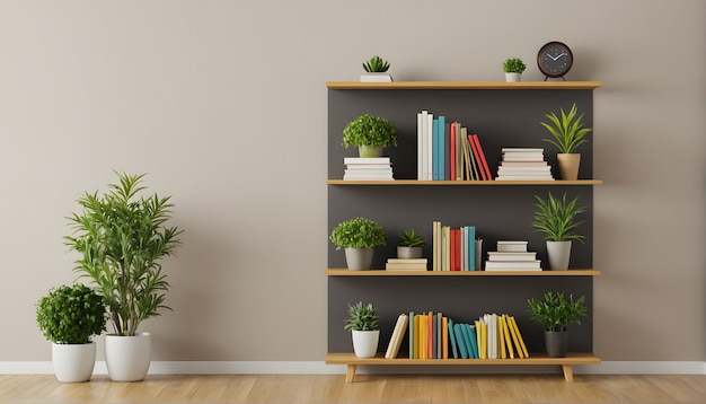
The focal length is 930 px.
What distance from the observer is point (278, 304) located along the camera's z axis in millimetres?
5449

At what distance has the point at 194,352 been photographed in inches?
215

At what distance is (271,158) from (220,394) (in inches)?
55.1

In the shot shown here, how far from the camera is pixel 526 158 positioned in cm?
519

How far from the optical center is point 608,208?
5.41 m

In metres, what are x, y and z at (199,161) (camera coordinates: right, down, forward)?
(-0.90, -0.24, 5.46)

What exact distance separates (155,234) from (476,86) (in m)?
2.00

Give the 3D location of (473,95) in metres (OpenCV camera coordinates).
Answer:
(0.70, -0.62, 5.41)

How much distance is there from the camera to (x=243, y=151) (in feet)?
17.9

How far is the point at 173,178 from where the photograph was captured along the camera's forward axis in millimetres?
5457

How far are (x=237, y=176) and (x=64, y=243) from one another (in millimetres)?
1094

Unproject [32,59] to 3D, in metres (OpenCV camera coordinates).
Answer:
(-1.89, -0.84, 5.48)

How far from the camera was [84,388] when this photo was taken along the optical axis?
5.00 m

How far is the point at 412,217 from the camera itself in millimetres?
5406

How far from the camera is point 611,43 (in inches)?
213

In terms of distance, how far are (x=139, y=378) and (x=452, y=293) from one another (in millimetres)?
1841

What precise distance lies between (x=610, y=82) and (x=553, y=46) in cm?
42

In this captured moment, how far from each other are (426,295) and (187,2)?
7.26 ft
